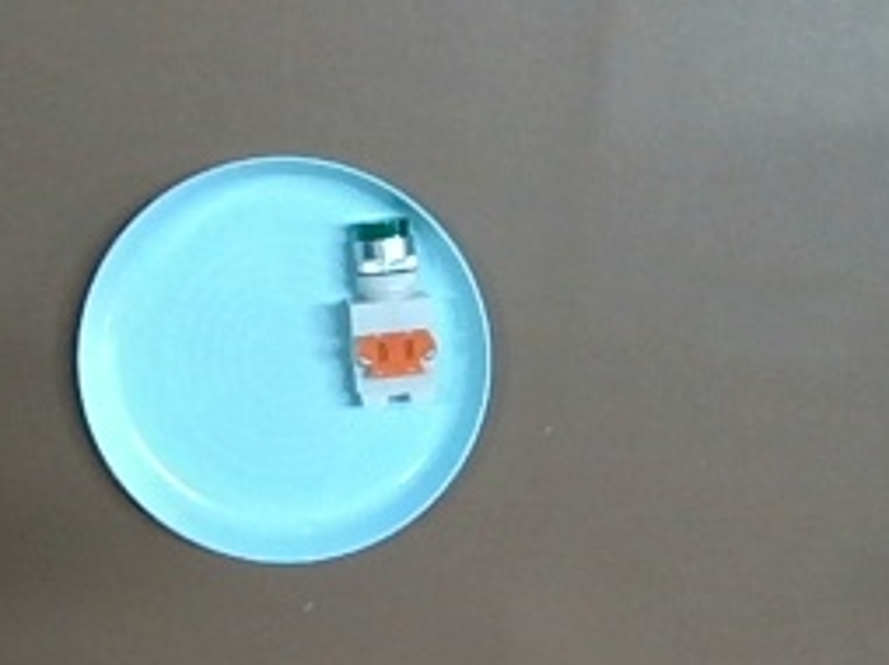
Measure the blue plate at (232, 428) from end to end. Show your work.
Physical span: about 18.5 cm
Opposite edges: (78, 360), (491, 360)
Span in pixels = 491 - 78 = 413 px
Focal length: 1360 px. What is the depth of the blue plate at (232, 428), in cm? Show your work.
Distance from the camera = focal length * physical span / span in pixels = 1360 * 18.5 / 413 = 60.9 cm
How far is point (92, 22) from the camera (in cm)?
59.7
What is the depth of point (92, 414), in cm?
60.9
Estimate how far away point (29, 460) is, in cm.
62.7
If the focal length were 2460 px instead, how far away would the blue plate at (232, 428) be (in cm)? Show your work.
Distance from the camera = focal length * physical span / span in pixels = 2460 * 18.5 / 413 = 110.2 cm
